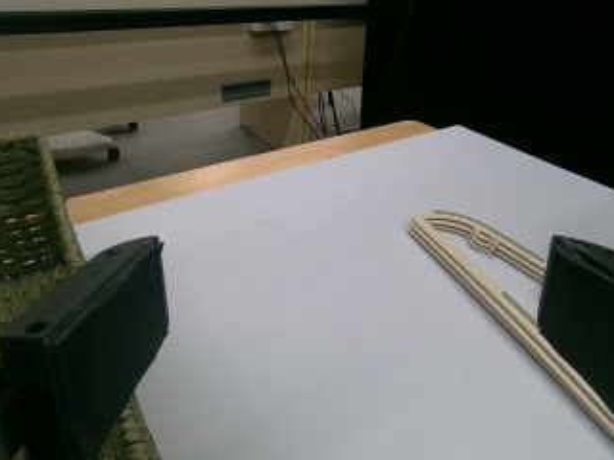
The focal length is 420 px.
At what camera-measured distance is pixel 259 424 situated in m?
0.255

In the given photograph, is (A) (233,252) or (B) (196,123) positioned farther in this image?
(B) (196,123)

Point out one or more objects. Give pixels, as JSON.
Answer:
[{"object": "hanger", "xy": [492, 296]}]

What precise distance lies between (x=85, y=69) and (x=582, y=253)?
1.479m

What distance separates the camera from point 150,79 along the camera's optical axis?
138.8 centimetres

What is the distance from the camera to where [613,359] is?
2.90 inches

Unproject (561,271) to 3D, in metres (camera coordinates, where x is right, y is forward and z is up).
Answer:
(0.052, 0.084, -0.008)

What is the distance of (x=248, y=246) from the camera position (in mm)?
406

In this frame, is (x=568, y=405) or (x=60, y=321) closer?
(x=60, y=321)

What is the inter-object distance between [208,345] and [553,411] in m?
0.241

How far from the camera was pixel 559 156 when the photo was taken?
1.004m

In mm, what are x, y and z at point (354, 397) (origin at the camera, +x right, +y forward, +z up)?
(31, 275, -111)

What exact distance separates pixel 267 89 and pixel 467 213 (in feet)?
4.398

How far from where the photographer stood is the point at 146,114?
4.723ft

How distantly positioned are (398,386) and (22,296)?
0.968ft

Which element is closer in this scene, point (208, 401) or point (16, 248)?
point (208, 401)

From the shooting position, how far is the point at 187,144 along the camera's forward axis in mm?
1988

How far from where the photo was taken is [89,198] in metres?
0.494
